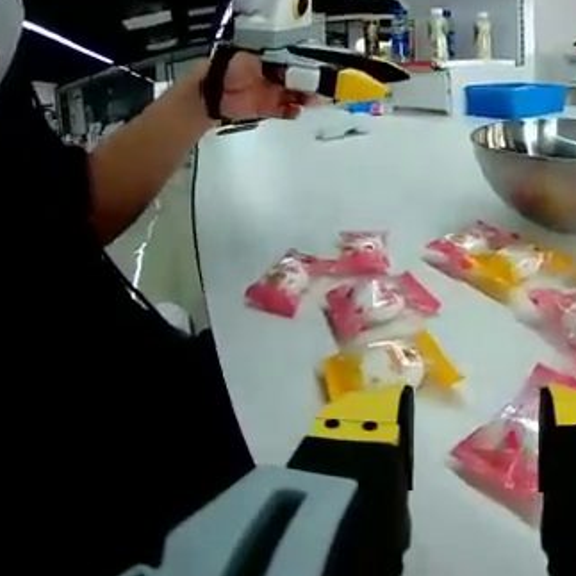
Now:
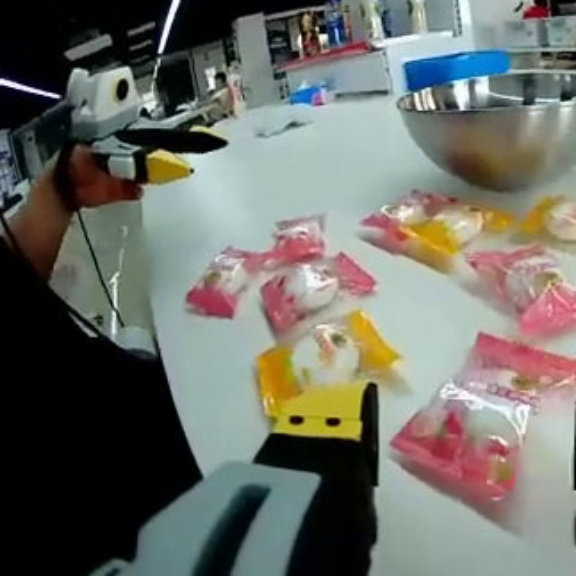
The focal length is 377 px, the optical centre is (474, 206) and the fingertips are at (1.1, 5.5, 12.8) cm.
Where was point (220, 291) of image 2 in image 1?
[283, 291]
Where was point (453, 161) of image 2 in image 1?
[519, 200]
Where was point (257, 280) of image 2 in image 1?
[320, 285]
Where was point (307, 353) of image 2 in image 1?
[378, 365]
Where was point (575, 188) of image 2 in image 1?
out of view
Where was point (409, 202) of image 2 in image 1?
[474, 232]
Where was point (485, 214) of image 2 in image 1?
[546, 254]
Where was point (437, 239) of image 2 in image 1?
[500, 272]
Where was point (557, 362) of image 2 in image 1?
out of view
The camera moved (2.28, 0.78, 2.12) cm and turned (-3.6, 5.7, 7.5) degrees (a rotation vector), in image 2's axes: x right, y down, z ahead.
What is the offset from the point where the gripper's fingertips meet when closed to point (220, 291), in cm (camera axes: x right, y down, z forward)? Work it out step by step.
In image 1: (283, 291)
Lens distortion: too large to triangulate
Estimated depth ≈ 21.7 cm
Right of the camera ≈ -17.9 cm
Down from the camera ≈ 6.0 cm
Offset = (right, down, depth) - fingertips = (-17.9, 6.0, 21.7) - (1.1, 5.5, 12.8) = (-19.0, 0.5, 8.9) cm
Between the fingers? no
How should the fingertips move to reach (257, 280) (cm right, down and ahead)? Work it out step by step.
In image 1: (320, 285)
Lens distortion: too large to triangulate
Estimated depth ≈ 24.8 cm
Right of the camera ≈ -16.4 cm
Down from the camera ≈ 5.7 cm
Offset = (right, down, depth) - fingertips = (-16.4, 5.7, 24.8) - (1.1, 5.5, 12.8) = (-17.5, 0.2, 12.0) cm
Between the fingers? no
